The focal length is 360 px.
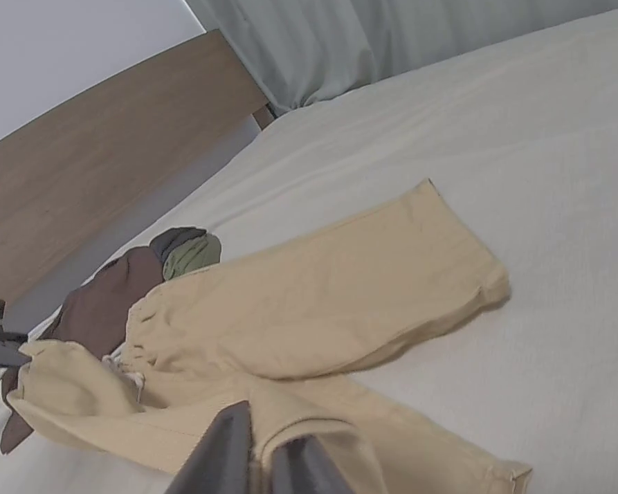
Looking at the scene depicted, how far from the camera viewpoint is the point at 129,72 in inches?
41.64

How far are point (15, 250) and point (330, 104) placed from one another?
3.712ft

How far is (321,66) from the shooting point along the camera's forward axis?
1.263m

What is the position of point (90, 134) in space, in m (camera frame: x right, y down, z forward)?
(-0.681, -0.349, 0.963)

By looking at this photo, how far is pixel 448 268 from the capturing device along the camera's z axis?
31.6 cm

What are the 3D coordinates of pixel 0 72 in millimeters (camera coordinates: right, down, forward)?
(-950, -537, 788)

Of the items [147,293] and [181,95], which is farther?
[181,95]

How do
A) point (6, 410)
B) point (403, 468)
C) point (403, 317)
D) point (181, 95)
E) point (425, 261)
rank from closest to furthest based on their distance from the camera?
point (403, 468), point (403, 317), point (425, 261), point (6, 410), point (181, 95)

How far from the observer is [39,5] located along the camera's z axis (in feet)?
2.792

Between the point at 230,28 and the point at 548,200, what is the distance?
54.68 inches

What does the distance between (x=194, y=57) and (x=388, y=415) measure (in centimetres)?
140.3

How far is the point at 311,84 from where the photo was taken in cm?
133.2

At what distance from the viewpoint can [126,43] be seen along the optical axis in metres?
1.099

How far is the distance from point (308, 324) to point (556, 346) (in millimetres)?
192

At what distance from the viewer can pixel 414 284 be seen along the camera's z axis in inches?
12.66

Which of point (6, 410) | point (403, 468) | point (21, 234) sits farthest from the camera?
point (21, 234)

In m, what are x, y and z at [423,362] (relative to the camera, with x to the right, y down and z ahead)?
(0.088, 0.087, 0.265)

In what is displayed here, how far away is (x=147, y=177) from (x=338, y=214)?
825mm

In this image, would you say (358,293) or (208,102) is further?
(208,102)

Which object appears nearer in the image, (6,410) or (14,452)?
(14,452)

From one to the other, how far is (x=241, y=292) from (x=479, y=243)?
0.277 meters

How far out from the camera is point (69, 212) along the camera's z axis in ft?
2.980

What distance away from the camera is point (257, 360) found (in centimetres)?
31.7
